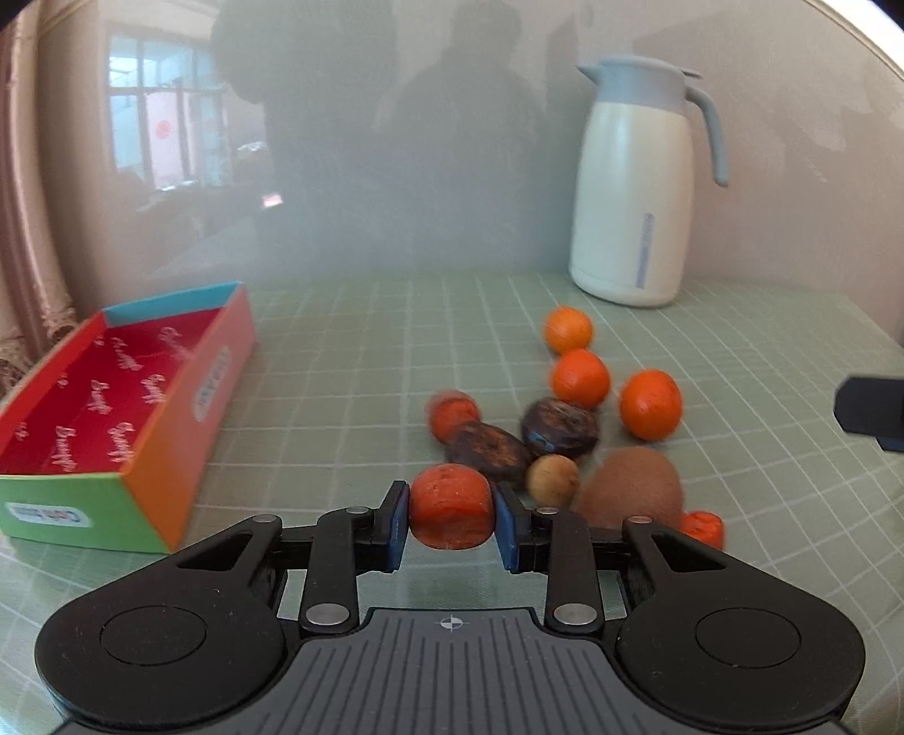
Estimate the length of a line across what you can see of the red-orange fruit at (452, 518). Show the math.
Real size ~ 2.7 cm
Opposite edges: (452, 463), (452, 549)
Apparent size = 549 - 463 = 86 px
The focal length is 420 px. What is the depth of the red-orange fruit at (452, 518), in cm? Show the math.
Depth = focal length * real size / apparent size = 420 * 2.7 / 86 = 13.2 cm
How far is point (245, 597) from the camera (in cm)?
6.0
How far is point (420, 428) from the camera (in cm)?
26.1
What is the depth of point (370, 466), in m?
0.23
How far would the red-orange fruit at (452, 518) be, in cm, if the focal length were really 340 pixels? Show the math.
Depth = focal length * real size / apparent size = 340 * 2.7 / 86 = 10.7 cm
